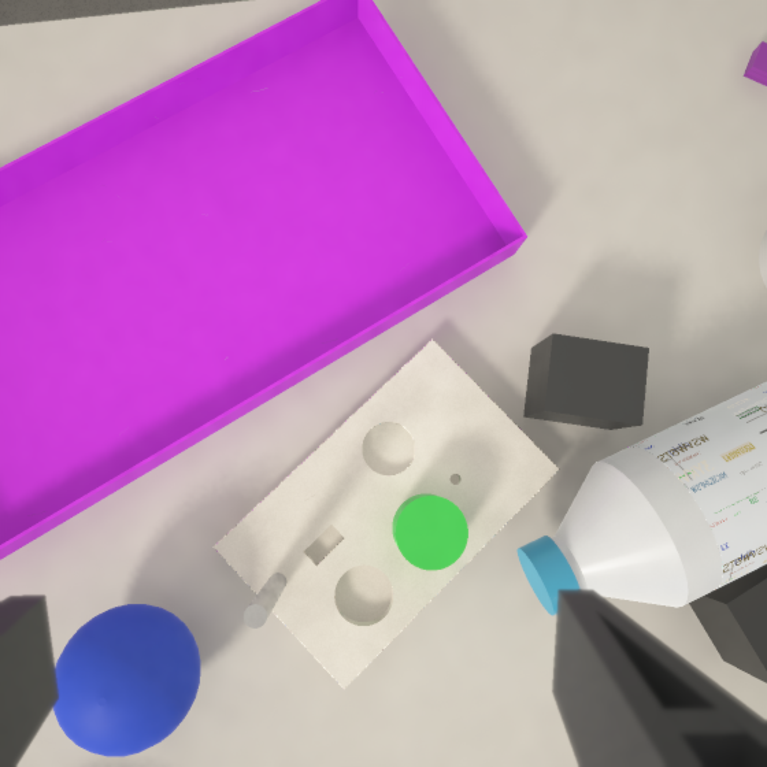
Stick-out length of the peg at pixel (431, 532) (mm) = 23
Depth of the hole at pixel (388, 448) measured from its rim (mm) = 5
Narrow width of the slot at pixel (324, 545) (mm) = 9
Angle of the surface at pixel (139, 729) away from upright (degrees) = 53
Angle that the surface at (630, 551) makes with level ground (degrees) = 33
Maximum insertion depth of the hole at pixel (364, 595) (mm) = 8
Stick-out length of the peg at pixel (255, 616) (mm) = 67
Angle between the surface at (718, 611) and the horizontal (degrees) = 90
